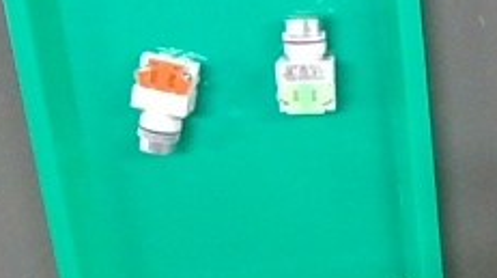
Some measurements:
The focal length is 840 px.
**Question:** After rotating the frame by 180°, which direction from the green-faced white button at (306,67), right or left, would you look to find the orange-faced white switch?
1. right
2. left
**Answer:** 1. right

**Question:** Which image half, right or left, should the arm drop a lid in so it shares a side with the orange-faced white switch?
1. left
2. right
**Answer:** 1. left

